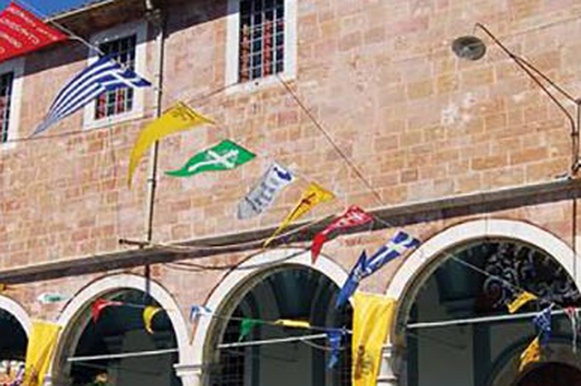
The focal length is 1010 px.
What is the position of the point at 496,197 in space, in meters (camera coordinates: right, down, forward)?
(2.23, 0.05, 10.93)

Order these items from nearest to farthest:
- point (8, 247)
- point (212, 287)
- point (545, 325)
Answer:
point (545, 325) → point (212, 287) → point (8, 247)

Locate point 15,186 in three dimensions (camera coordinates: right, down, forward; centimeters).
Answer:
(-415, -9, 1549)

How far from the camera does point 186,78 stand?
14361 mm

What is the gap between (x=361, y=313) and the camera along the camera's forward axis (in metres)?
11.1

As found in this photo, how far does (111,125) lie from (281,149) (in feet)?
10.3

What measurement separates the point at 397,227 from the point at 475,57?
2.20 m

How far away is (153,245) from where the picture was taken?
13.4 metres

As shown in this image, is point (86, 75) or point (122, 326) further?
point (122, 326)

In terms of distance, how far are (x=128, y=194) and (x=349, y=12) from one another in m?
3.95

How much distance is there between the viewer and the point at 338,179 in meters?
12.3

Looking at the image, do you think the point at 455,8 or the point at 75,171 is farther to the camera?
the point at 75,171

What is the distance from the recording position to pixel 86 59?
15632 mm

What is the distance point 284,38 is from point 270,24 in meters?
0.43

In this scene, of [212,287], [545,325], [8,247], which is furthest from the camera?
[8,247]

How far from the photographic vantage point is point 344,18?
42.9 feet

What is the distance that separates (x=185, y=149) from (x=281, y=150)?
5.17ft

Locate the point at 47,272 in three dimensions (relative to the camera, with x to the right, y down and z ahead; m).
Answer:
(-3.45, 1.13, 14.50)

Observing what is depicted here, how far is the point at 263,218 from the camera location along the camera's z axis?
12.7m

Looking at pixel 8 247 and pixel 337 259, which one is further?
pixel 8 247

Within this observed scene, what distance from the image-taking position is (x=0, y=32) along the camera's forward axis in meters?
10.2

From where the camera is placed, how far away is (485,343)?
532 inches

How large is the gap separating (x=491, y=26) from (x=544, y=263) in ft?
10.1
